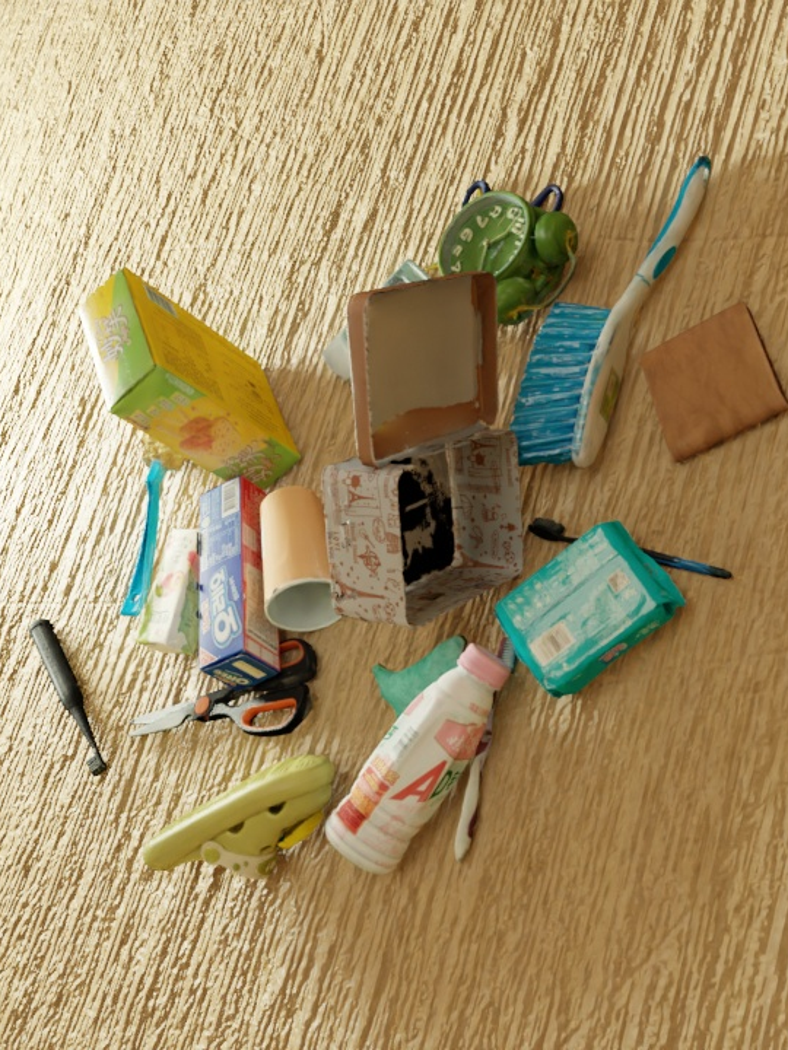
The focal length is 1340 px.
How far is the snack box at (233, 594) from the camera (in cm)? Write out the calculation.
Opposite edges: (239, 477), (239, 685)
True size across the line of sight ≈ 19.7 cm
Size in pixels = 685 - 477 = 208 px
Distance from the camera = focal length × true size / size in pixels = 1340 × 19.7 / 208 = 126.9 cm
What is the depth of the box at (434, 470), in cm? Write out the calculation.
Opposite edges: (400, 282), (432, 620)
True size across the line of sight ≈ 27.1 cm
Size in pixels = √((432 - 400)² + (620 - 282)²) = 340 px
Distance from the camera = focal length × true size / size in pixels = 1340 × 27.1 / 340 = 106.8 cm
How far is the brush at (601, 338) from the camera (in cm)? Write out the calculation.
Opposite edges: (701, 156), (573, 466)
True size across the line of sight ≈ 29.1 cm
Size in pixels = √((701 - 573)² + (466 - 156)²) = 335 px
Distance from the camera = focal length × true size / size in pixels = 1340 × 29.1 / 335 = 116.4 cm
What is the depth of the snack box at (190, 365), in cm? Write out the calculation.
Opposite edges: (79, 308), (296, 464)
True size across the line of sight ≈ 26.1 cm
Size in pixels = √((296 - 79)² + (464 - 308)²) = 267 px
Distance from the camera = focal length × true size / size in pixels = 1340 × 26.1 / 267 = 131.0 cm
